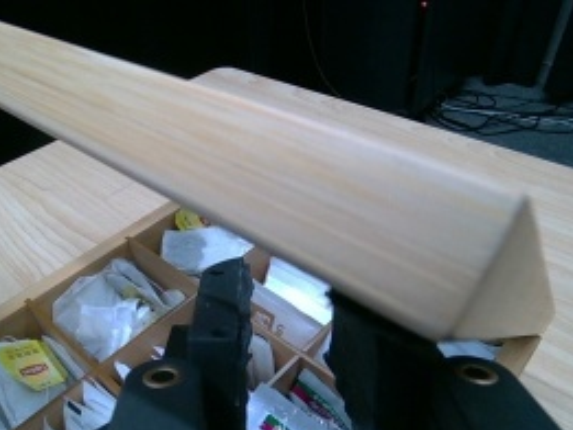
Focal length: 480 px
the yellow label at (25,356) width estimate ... 21mm
